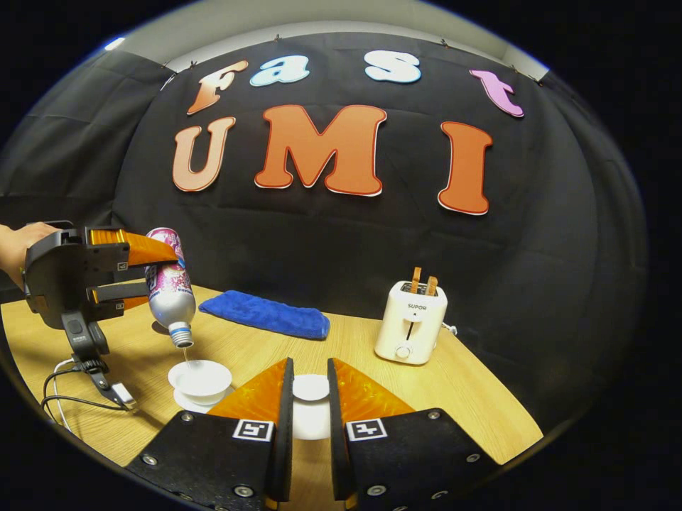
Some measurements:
Query: Compute the depth difference, the spot at (269, 267) minus the spot at (440, 256). (Unit: inches)
Result: 3.6 in
Query: Along the viewing direction, how far away is the spot at (228, 128)? (Unit: inches)
Result: 22.1 in
Query: Using depth, how far is the spot at (440, 256) from the spot at (269, 267)? (Unit: inches)
Result: 18.4 in
Query: How far does the spot at (411, 189) lie from the point of view of this shot? (Unit: inches)
Result: 20.0 in
Query: Depth to the spot at (325, 331), please. (Unit: inches)
Result: 19.7 in
Query: Would the spot at (462, 297) be more than 50 in from the camera in this shot? True or false?
Result: false
Query: What is the distance between the camera and the spot at (339, 260)? (Unit: inches)
Result: 23.3 in
